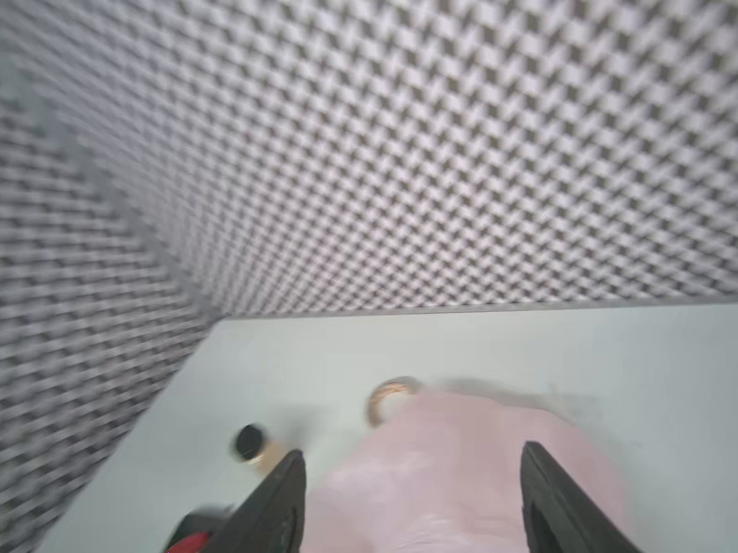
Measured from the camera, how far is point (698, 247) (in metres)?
0.42

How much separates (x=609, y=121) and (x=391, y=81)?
281 mm

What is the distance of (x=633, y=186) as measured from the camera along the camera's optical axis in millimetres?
405

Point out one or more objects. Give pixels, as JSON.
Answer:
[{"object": "bag", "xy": [446, 478]}]

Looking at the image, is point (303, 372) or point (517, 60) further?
point (303, 372)

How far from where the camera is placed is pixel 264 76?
0.46 meters

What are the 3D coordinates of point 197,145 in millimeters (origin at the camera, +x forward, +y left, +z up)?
(565, 296, 213)

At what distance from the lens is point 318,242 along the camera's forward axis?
2.061ft

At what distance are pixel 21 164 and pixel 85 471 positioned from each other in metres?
0.56

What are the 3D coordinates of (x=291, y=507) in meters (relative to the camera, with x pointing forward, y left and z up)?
(0.084, 0.021, -0.058)

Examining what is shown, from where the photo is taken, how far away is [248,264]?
724 mm

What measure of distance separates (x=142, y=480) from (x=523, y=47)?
81.7 centimetres

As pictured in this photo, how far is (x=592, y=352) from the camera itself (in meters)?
0.45

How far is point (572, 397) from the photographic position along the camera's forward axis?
41.8 centimetres

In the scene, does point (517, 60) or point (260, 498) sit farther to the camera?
point (517, 60)

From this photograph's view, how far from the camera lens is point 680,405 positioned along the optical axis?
1.208 feet

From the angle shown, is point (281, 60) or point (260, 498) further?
point (281, 60)

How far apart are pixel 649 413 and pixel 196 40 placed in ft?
2.53
